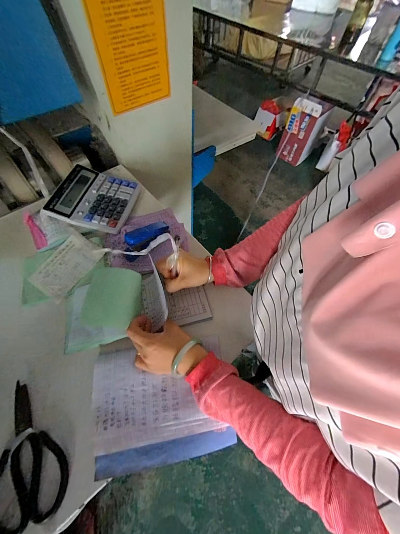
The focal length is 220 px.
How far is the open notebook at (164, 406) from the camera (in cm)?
35.3
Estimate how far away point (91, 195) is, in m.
0.487
